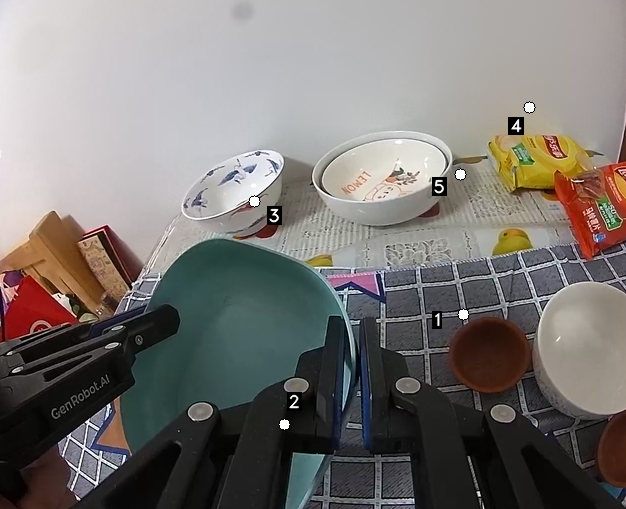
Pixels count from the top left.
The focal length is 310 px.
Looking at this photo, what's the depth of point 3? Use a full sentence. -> The camera's distance to point 3 comes out to 41.0 centimeters.
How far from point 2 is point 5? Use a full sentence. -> The estimated distance from point 2 to point 5 is 47.0 centimeters.
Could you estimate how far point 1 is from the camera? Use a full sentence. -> Relative to the camera, point 1 sits at a depth of 27.6 centimeters.
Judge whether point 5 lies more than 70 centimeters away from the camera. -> no
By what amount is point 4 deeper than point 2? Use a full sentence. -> Point 4 is farther from the camera than point 2 by 31.6 centimeters.
